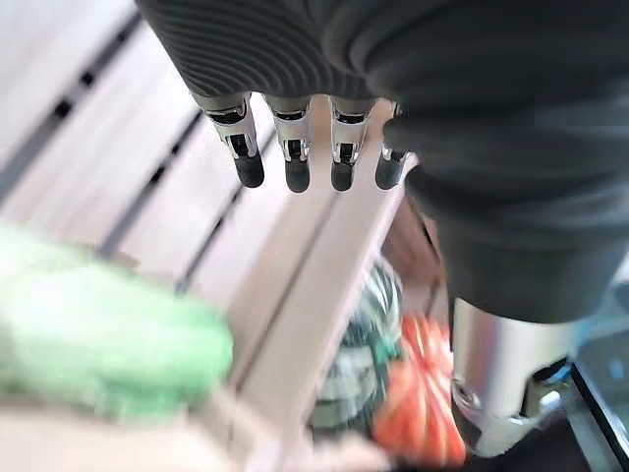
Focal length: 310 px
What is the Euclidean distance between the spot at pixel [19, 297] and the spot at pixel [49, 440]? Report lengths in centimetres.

About 6.9 cm

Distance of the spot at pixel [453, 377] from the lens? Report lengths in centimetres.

About 8.3 cm

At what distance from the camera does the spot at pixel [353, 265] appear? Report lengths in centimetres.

About 29.5 cm

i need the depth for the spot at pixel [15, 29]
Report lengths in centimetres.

About 18.5 cm

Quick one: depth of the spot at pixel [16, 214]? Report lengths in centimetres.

About 20.6 cm

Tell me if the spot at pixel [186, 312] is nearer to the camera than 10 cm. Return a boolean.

False

